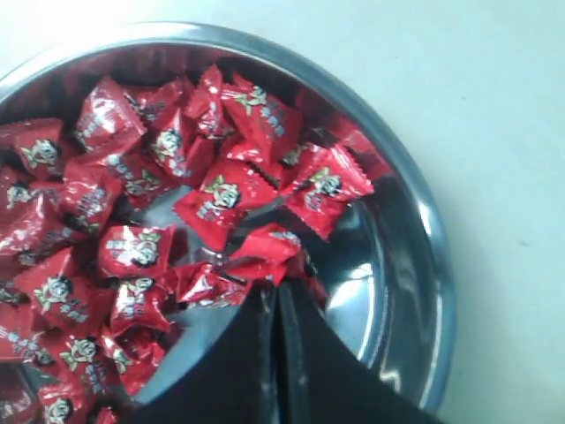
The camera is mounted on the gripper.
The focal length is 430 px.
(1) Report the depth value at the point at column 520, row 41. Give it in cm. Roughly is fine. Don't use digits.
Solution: Twenty centimetres
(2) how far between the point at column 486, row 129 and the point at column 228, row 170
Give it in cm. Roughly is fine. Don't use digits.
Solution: Twelve centimetres
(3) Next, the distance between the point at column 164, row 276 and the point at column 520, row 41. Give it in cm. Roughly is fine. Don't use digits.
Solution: Nineteen centimetres
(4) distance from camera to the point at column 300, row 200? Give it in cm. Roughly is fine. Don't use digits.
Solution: Twenty centimetres
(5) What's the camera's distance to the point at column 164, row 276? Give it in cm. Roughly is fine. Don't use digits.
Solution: Twenty centimetres
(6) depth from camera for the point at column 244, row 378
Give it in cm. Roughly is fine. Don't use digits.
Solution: Seven centimetres
